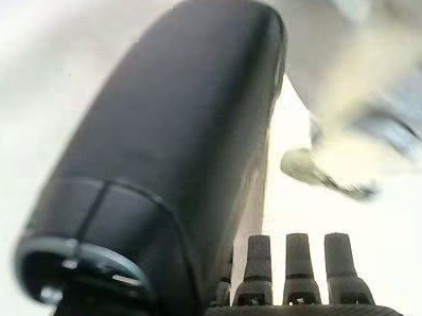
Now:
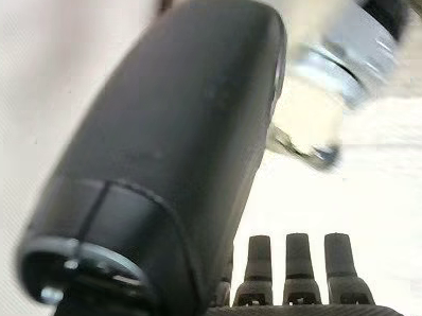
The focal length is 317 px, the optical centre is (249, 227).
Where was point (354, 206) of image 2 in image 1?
[398, 232]
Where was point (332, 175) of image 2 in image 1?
[371, 202]
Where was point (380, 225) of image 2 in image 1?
out of view
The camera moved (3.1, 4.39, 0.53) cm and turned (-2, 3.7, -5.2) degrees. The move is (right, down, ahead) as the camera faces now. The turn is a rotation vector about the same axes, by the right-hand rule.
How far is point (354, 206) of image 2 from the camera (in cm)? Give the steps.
Match in image 1: (398, 232)
Lens distortion: small
With the camera's turn undone = (398, 232) rotated by (2, -3.7, 5.2) degrees = (373, 233)
Parallax in y = 233 - 206 = 27 px
Pixels from centre = 233 - 227 = 6 px
Depth = (focal length · move down - pixels from centre · move ahead) / parallax = (317 · 4.39 - 6 · 0.53) / 27 = (1391.63 - 3.18) / 27 = 1388.45 / 27 = 51.4 cm
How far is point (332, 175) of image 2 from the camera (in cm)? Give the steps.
Match in image 1: (371, 202)
Lens distortion: small
With the camera's turn undone = (371, 202) rotated by (2, -3.7, 5.2) degrees = (351, 202)
Parallax in y = 202 - 175 = 27 px
Pixels from centre = 202 - 227 = -25 px
Depth = (focal length · move down - pixels from centre · move ahead) / parallax = (317 · 4.39 - (-25) · 0.53) / 27 = (1391.63 - (-13.25)) / 27 = 1404.88 / 27 = 52.0 cm
